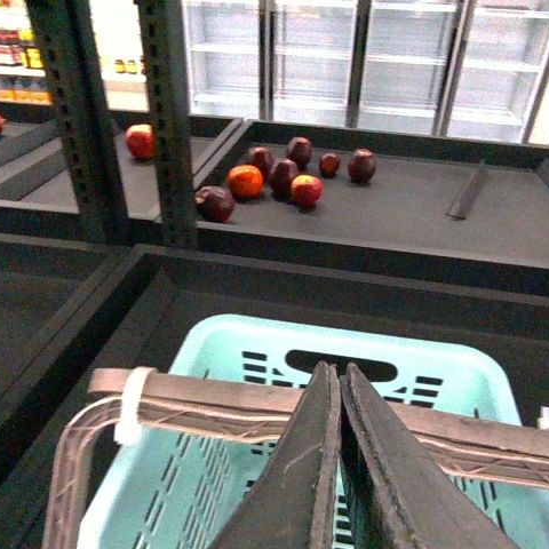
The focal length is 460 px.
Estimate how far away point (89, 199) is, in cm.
75.9
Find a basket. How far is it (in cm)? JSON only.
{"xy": [173, 486], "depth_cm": 34.9}
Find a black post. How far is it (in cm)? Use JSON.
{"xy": [61, 22], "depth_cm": 61.0}
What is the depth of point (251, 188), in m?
1.123
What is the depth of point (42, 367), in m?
0.540
